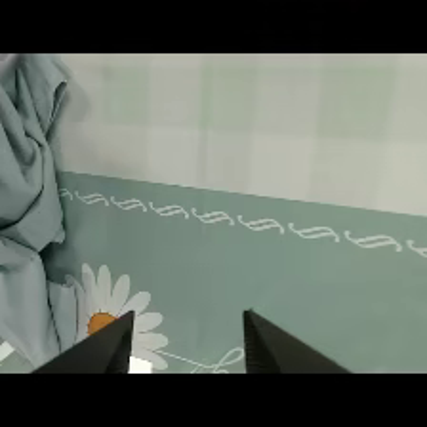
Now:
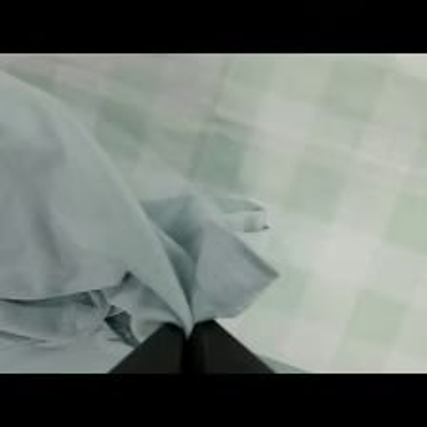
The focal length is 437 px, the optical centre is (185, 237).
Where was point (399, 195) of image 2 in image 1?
out of view
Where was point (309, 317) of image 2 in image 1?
[412, 139]
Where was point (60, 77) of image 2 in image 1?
out of view
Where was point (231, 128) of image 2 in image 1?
out of view
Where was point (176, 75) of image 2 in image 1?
out of view
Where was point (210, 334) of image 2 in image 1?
on the gripper
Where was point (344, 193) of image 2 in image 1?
out of view
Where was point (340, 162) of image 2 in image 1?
out of view
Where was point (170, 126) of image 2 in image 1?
out of view
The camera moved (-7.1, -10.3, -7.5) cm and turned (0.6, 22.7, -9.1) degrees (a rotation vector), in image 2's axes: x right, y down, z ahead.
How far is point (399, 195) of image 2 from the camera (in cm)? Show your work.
In image 1: out of view, so can't triangulate
Depth by eye ≈ 32.9 cm
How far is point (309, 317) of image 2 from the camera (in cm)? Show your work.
In image 1: (412, 139)
Lens distortion: small
Without the rotation = (412, 139) rotated by (-0.6, -22.7, 9.1) degrees = (232, 175)
Disparity in y = 175 - 317 = -142 px
Pixels from centre = 175 - 237 = -62 px
Depth = (focal length · move down - pixels from centre · move ahead) / disparity = (437 · (-10.3) - (-62) · (-7.5)) / (-142) = (-4501.1 - 465) / (-142) = -4966.1 / (-142) = 35.0 cm
